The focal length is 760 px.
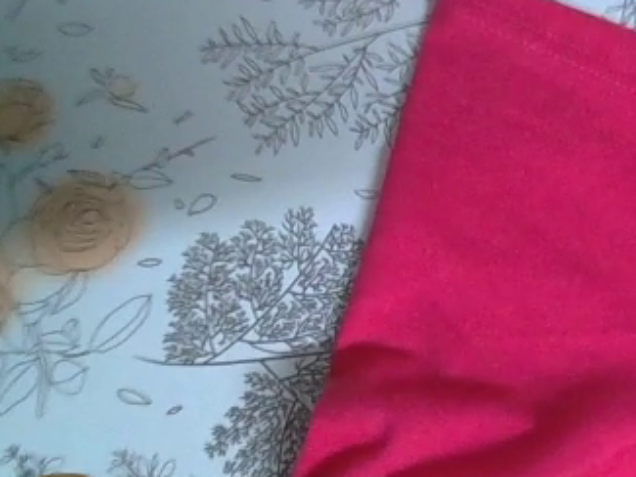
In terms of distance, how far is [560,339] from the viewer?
0.23 m

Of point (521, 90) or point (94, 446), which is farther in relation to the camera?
point (521, 90)

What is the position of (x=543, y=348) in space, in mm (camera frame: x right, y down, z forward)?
(69, 34, 226)

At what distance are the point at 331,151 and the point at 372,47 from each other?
40 mm

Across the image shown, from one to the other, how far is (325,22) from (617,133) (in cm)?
10.5

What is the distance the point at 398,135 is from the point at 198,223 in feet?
0.22

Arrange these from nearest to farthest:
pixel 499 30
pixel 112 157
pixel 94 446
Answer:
pixel 94 446 < pixel 112 157 < pixel 499 30

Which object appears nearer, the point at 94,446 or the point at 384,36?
the point at 94,446

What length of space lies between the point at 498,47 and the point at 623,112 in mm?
49

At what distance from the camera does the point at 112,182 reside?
0.23 meters

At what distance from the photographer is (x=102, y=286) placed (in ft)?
0.73

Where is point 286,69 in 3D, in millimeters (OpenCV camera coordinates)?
(-9, -54, 245)

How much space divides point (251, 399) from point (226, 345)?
0.67 inches

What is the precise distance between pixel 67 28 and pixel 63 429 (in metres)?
0.12

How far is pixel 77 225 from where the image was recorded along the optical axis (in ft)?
0.74

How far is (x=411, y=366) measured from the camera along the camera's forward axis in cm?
22.1

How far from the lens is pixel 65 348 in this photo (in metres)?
0.22

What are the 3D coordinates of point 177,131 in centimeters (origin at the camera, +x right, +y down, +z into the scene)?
(-4.1, -3.2, 23.6)

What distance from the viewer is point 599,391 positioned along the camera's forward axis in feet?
0.73

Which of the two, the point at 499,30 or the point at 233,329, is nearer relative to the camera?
the point at 233,329

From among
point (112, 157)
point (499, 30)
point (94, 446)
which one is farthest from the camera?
point (499, 30)

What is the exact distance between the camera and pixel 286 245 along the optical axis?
23.0 cm

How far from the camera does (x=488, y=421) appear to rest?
215mm
